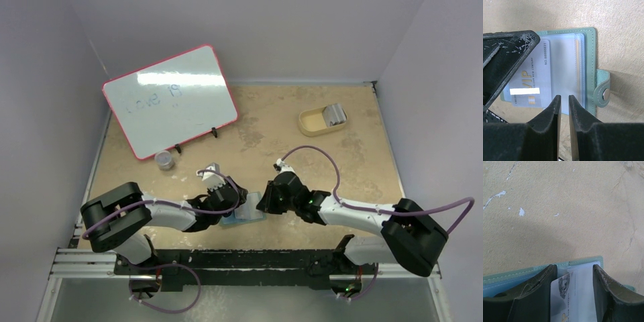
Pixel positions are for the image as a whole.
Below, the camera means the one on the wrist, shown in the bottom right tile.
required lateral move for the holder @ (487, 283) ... Left.
